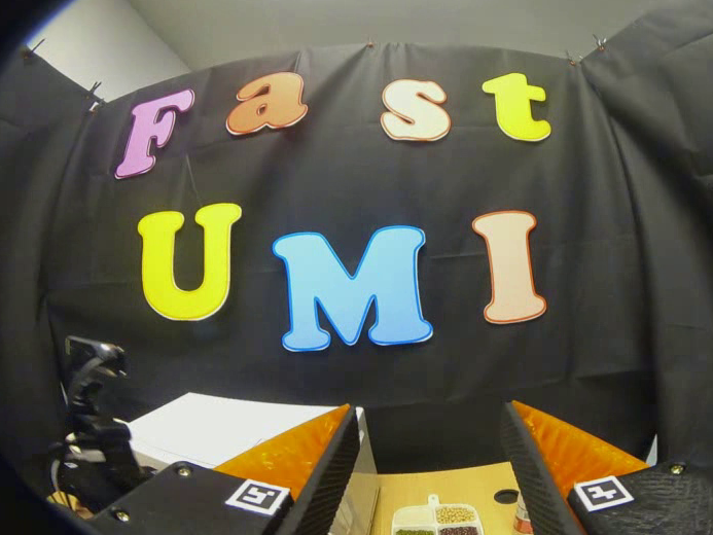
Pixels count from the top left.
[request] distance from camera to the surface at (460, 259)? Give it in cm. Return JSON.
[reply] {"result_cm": 69.3}
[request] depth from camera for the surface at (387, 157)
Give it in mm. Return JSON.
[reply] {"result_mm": 731}
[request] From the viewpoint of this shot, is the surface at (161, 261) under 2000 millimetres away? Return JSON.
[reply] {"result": true}
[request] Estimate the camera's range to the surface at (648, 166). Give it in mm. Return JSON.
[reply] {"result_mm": 483}
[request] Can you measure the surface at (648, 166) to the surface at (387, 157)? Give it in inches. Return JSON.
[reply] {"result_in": 24.5}
